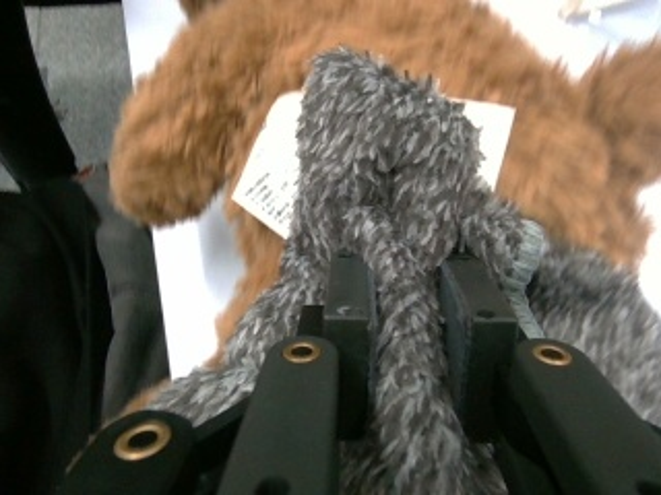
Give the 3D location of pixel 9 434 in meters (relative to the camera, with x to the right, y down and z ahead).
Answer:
(-0.171, 0.100, 0.248)

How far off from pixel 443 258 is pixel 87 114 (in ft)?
4.556

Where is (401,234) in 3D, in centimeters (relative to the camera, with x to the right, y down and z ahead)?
(1.5, -0.3, 9.4)

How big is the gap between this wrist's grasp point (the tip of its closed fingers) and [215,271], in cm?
14.4

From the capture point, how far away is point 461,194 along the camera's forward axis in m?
0.095

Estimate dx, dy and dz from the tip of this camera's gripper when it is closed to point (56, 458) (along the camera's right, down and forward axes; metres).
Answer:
(-0.170, 0.114, 0.150)

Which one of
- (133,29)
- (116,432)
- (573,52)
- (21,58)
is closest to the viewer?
(116,432)

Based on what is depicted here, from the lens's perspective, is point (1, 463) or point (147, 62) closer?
point (1, 463)

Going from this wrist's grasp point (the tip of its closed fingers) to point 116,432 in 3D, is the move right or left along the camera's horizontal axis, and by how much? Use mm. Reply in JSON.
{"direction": "left", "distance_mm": 42}

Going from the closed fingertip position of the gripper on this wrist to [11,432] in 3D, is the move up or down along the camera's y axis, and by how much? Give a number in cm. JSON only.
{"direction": "down", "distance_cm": 9.3}

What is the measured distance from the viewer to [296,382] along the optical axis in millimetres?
62

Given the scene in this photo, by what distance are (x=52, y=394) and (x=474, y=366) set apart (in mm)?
283

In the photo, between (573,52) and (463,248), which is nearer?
(463,248)

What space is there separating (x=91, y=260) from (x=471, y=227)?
0.307 meters

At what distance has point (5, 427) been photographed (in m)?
0.246

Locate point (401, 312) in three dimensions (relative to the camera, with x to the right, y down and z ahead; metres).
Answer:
(0.013, 0.012, 0.082)

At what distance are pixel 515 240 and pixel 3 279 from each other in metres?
0.299

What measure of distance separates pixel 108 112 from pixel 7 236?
1.084m

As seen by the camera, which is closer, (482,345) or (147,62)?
(482,345)

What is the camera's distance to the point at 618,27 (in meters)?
0.302

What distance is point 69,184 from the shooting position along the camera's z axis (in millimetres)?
400

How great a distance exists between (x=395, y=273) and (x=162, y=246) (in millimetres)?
188

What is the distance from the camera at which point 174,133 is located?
0.530ft

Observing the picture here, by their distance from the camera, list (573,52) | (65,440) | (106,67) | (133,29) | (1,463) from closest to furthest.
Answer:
(1,463), (65,440), (573,52), (133,29), (106,67)

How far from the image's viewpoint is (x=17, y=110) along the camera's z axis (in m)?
0.446

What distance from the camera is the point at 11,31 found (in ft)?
1.294

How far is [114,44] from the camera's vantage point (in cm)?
138.8
